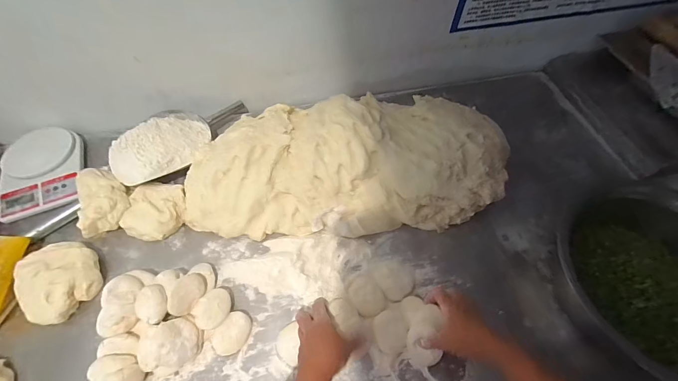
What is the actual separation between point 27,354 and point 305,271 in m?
0.469

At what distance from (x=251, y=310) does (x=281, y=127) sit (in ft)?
1.139

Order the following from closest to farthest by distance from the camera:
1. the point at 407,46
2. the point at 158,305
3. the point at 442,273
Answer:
the point at 158,305 < the point at 442,273 < the point at 407,46

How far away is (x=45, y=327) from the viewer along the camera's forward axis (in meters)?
0.501

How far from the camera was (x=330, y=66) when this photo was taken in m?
0.732

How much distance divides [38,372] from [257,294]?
14.07 inches

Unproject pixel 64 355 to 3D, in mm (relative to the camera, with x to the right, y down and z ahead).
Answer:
(-448, 270, 486)

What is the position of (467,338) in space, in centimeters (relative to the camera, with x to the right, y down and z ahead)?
(18.1, 20.9, 42.1)

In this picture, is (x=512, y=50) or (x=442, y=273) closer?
(x=442, y=273)

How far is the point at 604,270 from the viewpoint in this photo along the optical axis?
503mm

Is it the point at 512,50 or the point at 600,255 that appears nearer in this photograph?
the point at 600,255

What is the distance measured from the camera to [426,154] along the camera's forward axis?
1.817 feet

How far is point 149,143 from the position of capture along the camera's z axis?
1.990 ft

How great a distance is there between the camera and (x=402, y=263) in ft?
1.909

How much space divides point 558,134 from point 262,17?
0.778m

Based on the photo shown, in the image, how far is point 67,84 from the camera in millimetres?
711

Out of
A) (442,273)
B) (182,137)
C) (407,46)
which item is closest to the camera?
(442,273)

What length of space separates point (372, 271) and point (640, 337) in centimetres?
44.4

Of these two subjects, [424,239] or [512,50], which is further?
[512,50]

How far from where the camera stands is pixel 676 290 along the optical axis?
470 millimetres

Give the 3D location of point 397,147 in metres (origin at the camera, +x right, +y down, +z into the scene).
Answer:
(0.111, -0.081, 0.563)

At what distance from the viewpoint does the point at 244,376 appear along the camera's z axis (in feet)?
1.559

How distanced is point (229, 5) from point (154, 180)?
450mm
